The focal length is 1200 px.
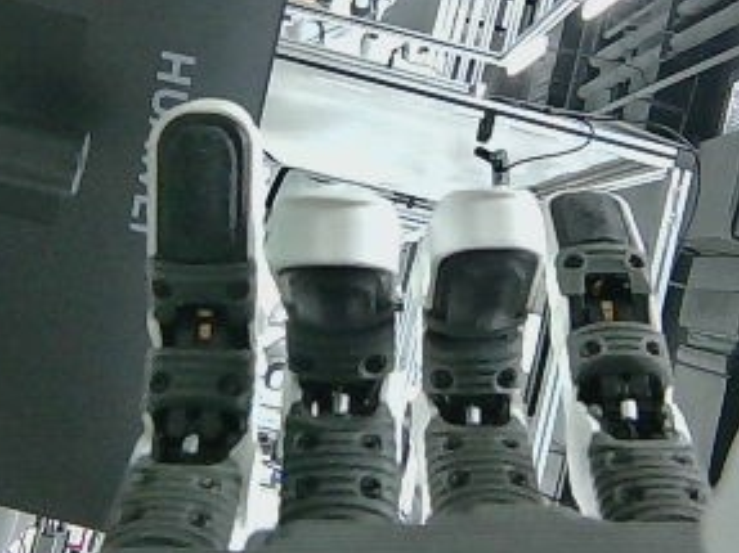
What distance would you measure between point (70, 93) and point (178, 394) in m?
0.496

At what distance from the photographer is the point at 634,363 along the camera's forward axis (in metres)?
0.205

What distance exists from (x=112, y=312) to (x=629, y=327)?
1.747 feet

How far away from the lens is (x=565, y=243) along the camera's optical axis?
0.744ft

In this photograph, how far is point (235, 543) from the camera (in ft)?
0.609

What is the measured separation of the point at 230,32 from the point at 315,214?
0.453 m

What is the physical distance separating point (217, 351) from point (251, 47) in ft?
1.527

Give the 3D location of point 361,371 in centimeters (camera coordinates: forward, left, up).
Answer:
(20.1, 0.1, -1.6)

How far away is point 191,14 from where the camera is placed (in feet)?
2.081

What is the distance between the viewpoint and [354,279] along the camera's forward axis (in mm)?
200

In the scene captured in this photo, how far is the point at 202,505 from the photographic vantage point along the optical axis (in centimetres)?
18.2

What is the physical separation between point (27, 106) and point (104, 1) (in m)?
0.075

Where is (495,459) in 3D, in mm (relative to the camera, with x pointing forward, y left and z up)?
(211, -22, -32)

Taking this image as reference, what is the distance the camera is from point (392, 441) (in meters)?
0.208

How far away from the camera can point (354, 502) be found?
0.196 m

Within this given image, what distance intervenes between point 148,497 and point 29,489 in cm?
61.6

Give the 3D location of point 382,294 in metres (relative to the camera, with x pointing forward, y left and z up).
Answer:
(0.202, -0.002, -0.003)

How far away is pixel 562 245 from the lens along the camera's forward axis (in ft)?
0.745
